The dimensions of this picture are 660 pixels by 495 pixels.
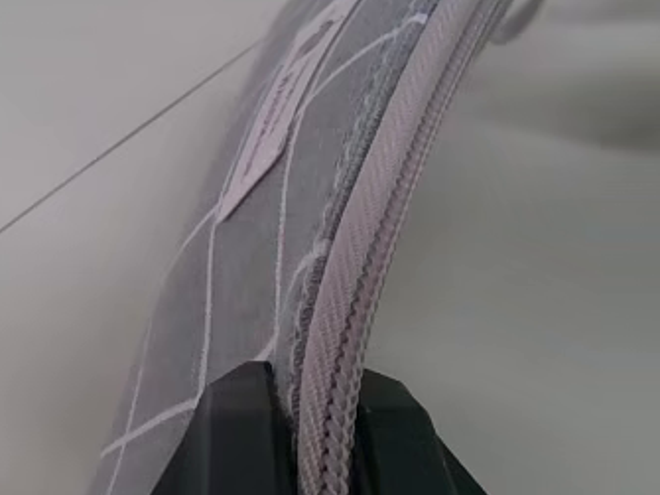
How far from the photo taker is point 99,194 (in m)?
0.253

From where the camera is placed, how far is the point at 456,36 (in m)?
0.095

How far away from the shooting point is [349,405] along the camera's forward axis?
0.234 feet

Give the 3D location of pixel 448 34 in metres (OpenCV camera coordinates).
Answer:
(0.013, -0.024, 0.095)

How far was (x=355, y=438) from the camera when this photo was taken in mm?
72

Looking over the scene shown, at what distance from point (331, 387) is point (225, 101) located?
21.8 centimetres

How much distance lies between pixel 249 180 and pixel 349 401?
0.280 ft

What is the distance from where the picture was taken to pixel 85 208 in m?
0.250

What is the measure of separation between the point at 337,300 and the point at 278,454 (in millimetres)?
16

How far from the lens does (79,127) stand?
0.282m

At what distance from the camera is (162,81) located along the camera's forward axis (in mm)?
293

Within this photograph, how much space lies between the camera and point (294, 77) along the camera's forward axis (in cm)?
15.6

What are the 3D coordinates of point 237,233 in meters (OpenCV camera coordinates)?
(-0.017, -0.002, 0.141)

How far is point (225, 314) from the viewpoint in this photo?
12.5cm

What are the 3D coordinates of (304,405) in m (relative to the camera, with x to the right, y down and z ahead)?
(-0.002, 0.015, 0.071)
